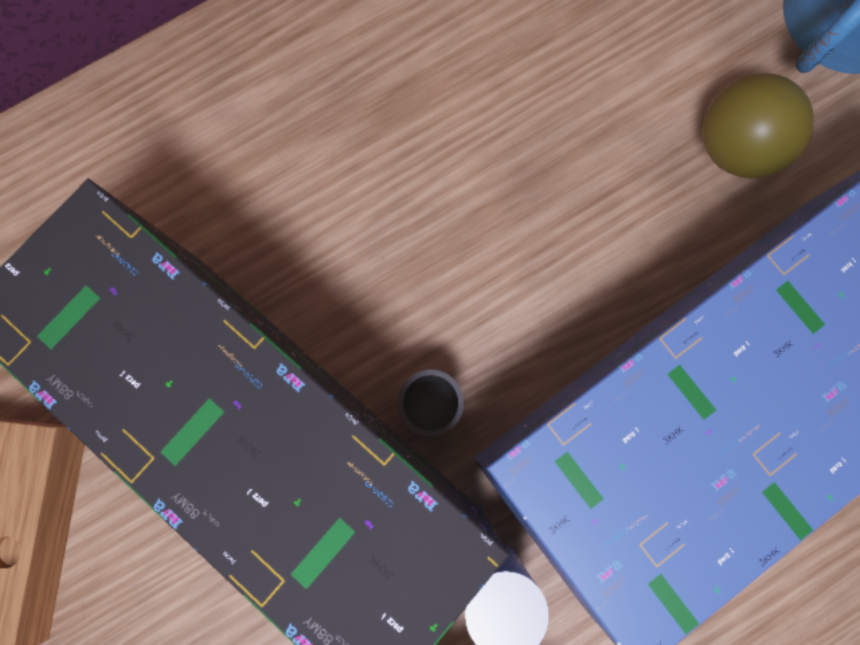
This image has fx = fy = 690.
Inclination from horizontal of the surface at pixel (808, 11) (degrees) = 85
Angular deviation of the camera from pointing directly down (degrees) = 9
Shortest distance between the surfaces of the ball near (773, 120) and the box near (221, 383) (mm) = 234
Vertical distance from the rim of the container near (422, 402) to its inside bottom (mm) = 41
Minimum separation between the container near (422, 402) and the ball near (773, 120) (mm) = 195
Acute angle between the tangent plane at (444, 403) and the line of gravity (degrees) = 90
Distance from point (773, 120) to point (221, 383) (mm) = 306
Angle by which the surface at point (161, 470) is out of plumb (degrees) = 90
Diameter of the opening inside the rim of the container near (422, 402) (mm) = 28
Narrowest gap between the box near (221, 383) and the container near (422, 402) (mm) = 8
